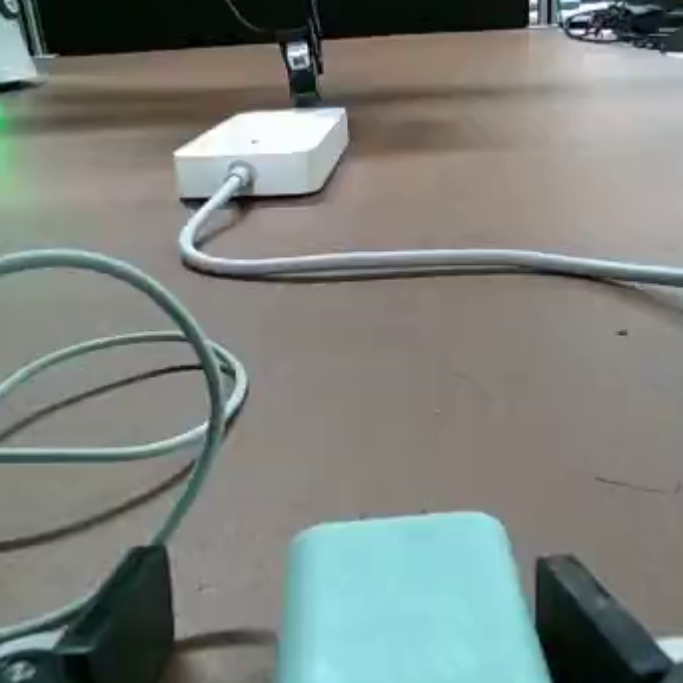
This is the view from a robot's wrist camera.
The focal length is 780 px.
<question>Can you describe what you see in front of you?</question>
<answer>A brown tabletop holds a white, square-cornered box with a pale cable plugged into it, and another cable loops across the left side. In the foreground, a mint-green object with rounded corners sits between two black gripper fingers. Dark cables are bunched up in the far right corner.</answer>
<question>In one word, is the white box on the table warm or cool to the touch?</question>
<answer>Unknown</answer>
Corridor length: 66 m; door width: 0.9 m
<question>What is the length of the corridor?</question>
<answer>The corridor is 66 m long.</answer>
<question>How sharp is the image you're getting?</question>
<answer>Slightly soft and grainy</answer>
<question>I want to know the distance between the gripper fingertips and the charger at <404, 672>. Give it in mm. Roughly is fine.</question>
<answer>47 mm.</answer>
